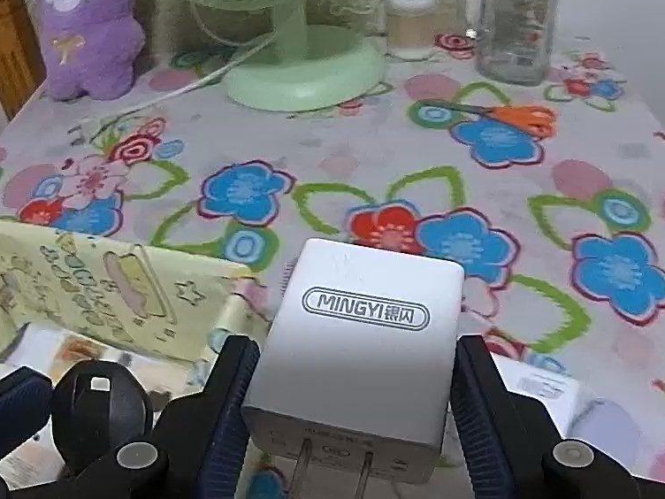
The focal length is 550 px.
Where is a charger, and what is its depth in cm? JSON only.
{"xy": [368, 342], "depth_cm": 10.6}
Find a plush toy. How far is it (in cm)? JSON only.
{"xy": [89, 6], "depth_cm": 50.4}
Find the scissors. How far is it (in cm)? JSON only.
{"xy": [514, 117], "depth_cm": 48.6}
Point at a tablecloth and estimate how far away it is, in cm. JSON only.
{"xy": [536, 174], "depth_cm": 42.0}
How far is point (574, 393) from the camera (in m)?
0.248
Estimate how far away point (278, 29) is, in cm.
52.0
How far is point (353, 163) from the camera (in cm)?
44.2
